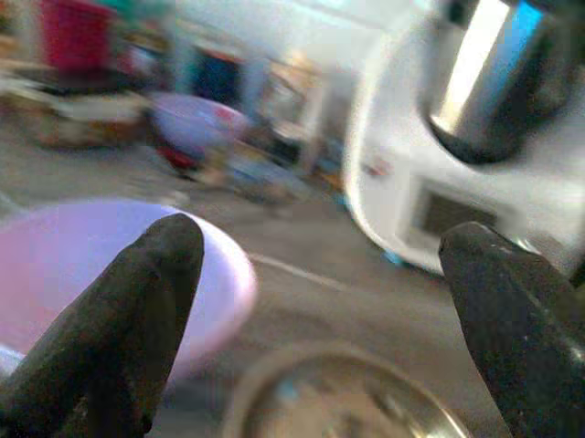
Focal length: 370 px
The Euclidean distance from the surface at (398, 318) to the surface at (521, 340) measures 282 millimeters.
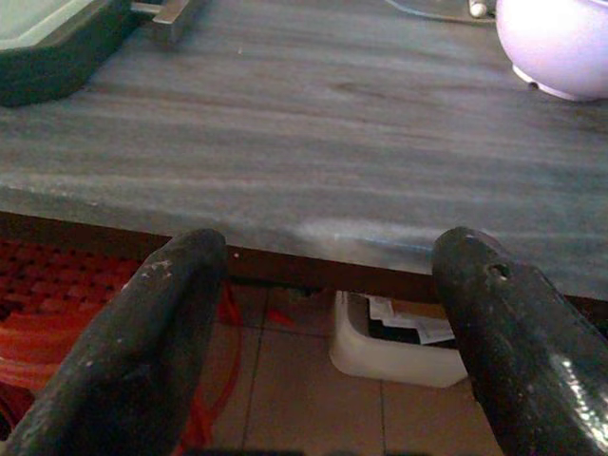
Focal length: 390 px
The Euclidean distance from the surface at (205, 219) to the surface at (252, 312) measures 750 millimeters.
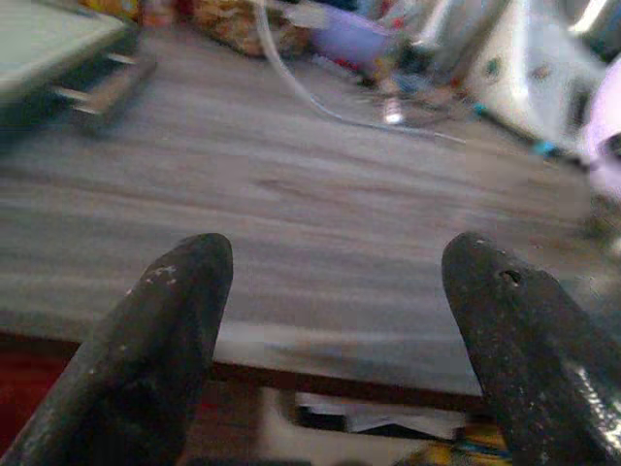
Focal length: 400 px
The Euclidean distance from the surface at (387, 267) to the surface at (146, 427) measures 181 millimeters.
